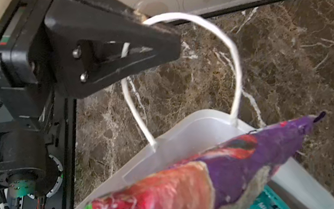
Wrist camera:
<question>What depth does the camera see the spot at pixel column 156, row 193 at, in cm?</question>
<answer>Somewhere near 9.9 cm.</answer>
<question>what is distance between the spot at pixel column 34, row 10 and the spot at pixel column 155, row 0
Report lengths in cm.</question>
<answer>~47.8 cm</answer>
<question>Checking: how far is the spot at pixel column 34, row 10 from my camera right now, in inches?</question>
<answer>I'd say 6.0 in.</answer>
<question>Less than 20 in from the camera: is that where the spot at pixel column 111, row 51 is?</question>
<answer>yes</answer>
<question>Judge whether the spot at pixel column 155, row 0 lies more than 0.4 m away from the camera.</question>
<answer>yes</answer>
